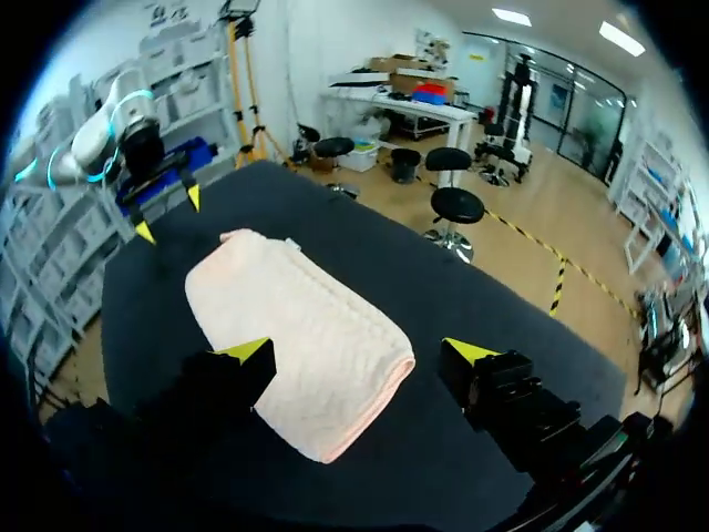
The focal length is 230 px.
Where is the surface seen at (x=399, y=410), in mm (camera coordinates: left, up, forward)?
(-45, -168, 226)

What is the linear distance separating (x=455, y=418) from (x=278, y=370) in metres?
0.215

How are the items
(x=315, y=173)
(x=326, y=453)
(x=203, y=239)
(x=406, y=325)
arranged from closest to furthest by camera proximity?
(x=326, y=453) < (x=406, y=325) < (x=203, y=239) < (x=315, y=173)

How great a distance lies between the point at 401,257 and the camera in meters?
0.388

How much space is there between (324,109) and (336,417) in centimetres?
261.6

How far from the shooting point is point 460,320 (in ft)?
0.979

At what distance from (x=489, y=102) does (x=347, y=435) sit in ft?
15.429

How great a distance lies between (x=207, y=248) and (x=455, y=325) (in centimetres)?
50.7

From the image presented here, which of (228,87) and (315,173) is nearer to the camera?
(228,87)

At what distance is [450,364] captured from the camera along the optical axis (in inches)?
3.44

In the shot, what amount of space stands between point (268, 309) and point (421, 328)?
0.211 meters

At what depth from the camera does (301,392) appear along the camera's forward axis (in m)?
0.219

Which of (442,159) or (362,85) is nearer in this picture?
(442,159)

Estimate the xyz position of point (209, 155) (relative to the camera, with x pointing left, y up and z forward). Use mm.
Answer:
(1202, 862, 1440)

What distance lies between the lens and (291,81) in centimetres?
163.5

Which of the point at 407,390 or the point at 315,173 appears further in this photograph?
the point at 315,173

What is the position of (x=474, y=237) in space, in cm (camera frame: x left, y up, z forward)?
(-77.1, 17.4, 143.3)

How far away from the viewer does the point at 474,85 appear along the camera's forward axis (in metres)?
2.841

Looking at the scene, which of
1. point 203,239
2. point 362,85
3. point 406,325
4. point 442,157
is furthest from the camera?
point 362,85

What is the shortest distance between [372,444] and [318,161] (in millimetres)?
2178

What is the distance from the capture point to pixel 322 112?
208.1 cm

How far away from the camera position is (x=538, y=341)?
0.834ft

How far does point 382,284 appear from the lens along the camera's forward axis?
35.5 centimetres
